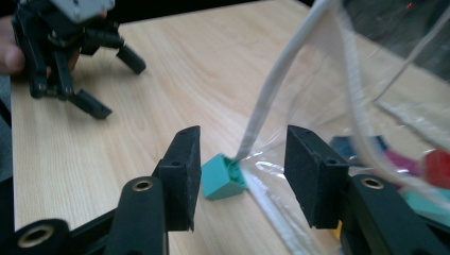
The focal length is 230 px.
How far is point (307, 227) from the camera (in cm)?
20.9
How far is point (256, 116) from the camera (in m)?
0.184
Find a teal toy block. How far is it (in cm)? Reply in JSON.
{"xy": [224, 184], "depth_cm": 20.2}
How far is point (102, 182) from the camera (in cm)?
22.3
